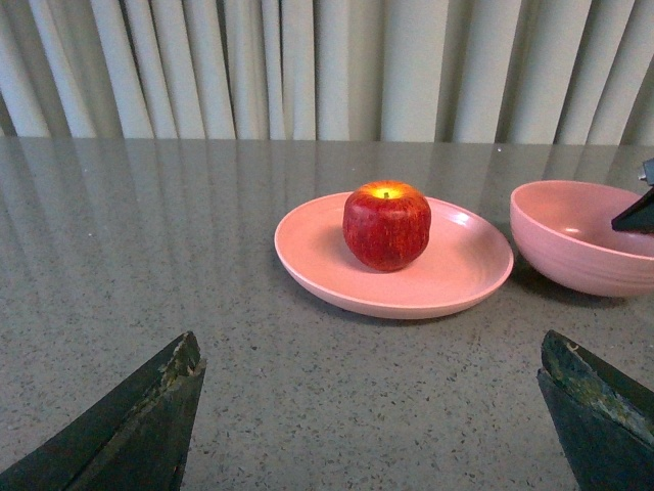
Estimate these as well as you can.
(1) Horizontally in the photo, is the path from the bowl at (550, 205) to the apple to the right or to the left?
(A) left
(B) right
Solution: A
(2) hand left of the shallow pink plate at (464, 265)?
(A) Yes
(B) No
Solution: A
